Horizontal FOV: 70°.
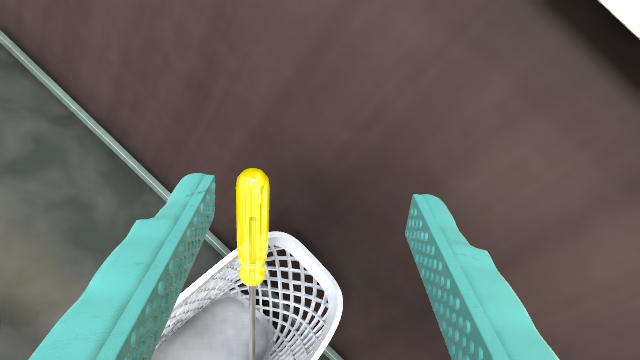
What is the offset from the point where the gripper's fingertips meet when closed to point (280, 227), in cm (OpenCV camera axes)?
(-2.8, 2.8, 19.2)

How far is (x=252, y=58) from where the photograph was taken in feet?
0.959

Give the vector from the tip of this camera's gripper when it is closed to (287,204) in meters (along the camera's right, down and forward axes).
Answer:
(-0.022, 0.009, 0.175)

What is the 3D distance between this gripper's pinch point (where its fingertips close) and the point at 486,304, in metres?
0.077

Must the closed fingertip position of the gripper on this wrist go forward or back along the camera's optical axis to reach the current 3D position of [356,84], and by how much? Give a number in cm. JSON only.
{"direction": "forward", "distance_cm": 9.7}

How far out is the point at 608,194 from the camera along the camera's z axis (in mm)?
227

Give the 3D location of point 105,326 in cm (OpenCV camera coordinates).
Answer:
(-4.1, 2.8, 8.7)

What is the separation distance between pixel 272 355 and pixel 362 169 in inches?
6.66

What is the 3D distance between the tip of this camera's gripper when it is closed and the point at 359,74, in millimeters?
119

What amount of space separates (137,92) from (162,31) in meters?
0.067

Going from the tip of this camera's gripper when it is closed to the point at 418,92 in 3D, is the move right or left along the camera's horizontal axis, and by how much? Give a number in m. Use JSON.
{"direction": "right", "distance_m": 0.056}

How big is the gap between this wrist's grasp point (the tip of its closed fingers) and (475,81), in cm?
11.9

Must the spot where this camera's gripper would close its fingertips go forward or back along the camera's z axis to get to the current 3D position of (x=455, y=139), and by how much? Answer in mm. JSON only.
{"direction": "forward", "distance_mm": 84}

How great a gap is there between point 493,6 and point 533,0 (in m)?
0.017

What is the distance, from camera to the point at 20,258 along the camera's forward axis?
32.4cm

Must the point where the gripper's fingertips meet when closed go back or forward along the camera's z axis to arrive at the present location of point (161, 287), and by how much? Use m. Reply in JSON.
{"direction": "back", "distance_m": 0.064}

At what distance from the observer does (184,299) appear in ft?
0.874

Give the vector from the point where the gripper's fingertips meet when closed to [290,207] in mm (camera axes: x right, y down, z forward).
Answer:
(-19, 11, 176)

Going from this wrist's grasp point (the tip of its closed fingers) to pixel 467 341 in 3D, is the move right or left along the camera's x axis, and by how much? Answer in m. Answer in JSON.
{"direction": "right", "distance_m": 0.036}

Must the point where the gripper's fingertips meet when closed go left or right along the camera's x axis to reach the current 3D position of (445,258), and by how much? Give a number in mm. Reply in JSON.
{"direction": "right", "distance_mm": 37}
